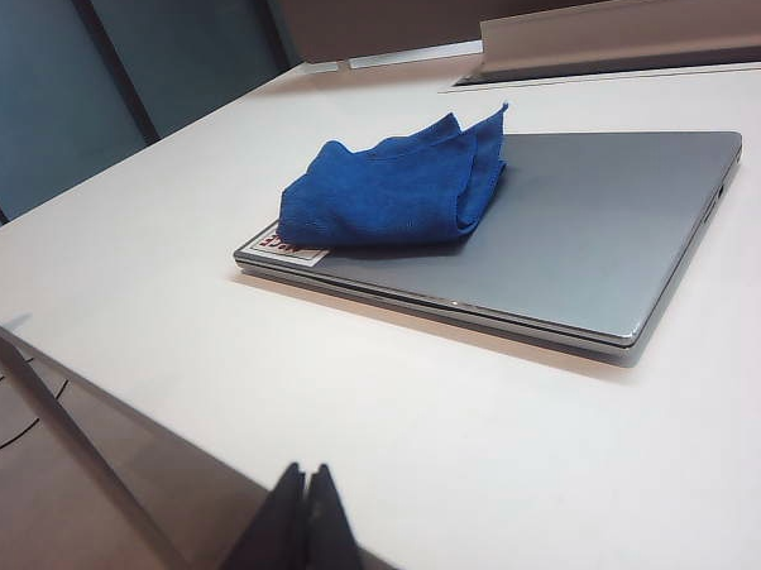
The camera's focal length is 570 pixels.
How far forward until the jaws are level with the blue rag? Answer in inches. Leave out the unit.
13.9
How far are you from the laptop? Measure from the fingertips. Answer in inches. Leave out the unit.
12.2
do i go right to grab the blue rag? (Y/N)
Y.
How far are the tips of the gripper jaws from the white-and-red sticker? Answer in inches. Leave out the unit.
14.6
